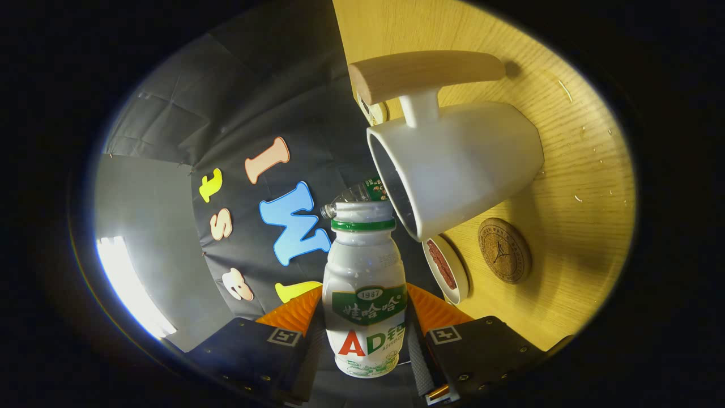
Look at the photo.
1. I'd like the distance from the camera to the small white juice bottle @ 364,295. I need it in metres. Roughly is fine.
Roughly 0.09 metres
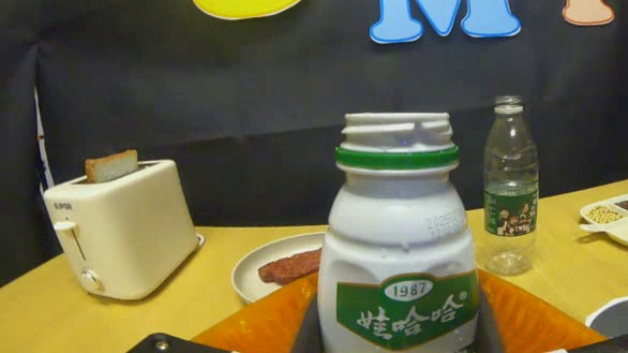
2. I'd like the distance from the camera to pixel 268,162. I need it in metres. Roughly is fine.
Roughly 0.73 metres
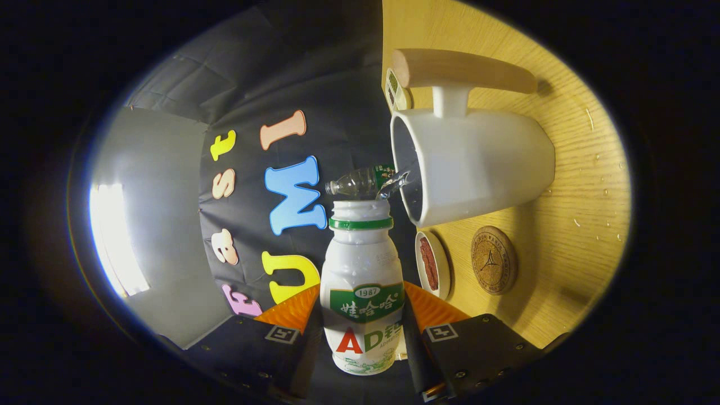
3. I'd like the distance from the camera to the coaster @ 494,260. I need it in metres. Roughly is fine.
Roughly 0.18 metres
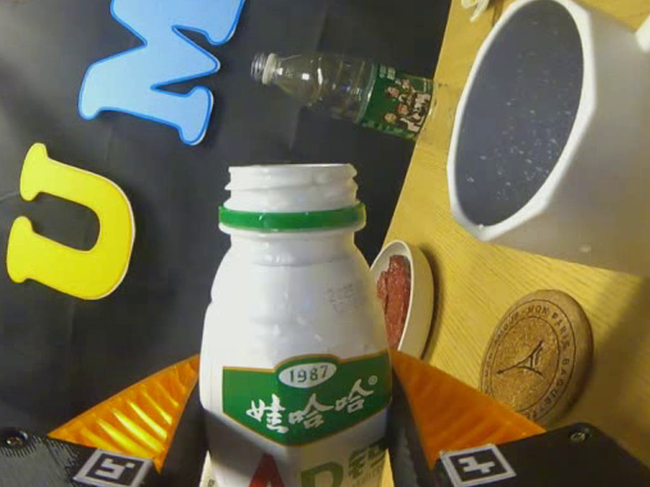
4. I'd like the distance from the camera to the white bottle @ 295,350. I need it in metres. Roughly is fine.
Roughly 0.10 metres
